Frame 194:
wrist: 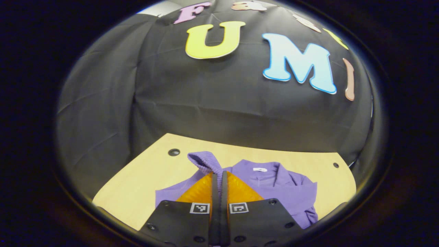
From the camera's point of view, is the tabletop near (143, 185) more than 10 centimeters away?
Yes.
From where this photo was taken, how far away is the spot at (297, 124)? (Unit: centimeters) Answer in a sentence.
The depth is 44.2 centimeters.
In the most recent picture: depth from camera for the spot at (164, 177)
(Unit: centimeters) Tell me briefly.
About 32.7 centimeters from the camera.
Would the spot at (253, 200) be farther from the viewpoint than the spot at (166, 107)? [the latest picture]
No.
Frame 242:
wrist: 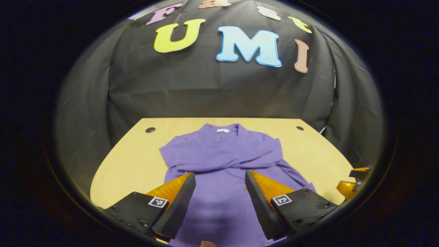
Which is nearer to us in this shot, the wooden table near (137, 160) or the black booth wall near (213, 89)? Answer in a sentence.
The wooden table is nearer the lens.
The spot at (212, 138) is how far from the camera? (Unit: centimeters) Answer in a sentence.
The spot at (212, 138) sits about 49.3 centimeters away.
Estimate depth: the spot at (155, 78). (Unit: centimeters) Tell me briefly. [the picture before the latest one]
Somewhere near 59.1 centimeters.
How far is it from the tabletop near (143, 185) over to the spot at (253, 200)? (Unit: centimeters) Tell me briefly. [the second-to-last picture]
About 39.0 centimeters, straight-line.
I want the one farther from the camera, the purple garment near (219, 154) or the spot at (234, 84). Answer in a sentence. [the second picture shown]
The spot at (234, 84) is deeper.
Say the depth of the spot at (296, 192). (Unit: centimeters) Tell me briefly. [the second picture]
Somewhere near 6.5 centimeters.
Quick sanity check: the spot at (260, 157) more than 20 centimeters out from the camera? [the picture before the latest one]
Yes.
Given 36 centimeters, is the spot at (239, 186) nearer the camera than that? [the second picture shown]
Yes.
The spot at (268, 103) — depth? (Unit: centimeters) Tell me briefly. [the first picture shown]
45.4 centimeters, roughly.
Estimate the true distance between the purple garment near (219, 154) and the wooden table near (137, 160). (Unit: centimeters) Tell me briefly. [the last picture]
Roughly 32.1 centimeters in a straight line.
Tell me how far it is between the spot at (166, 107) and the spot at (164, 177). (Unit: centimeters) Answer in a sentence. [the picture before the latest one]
I'd say 48.9 centimeters.
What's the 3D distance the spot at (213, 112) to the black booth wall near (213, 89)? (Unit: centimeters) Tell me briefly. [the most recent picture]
Somewhere around 17.0 centimeters.
